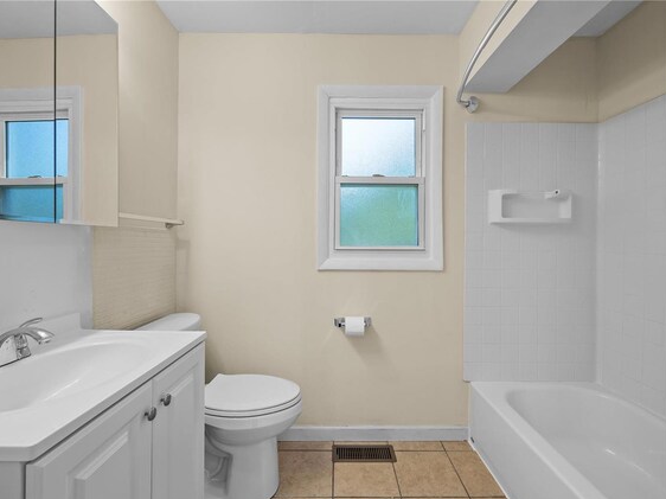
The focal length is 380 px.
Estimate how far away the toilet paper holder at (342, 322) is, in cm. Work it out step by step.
Endpoints: (334, 322), (371, 322)
True span ≈ 21.2 cm
Span in the image = 371 - 334 = 37 px
Depth = focal length × true span / span in the image = 380 × 21.2 / 37 = 217.7 cm
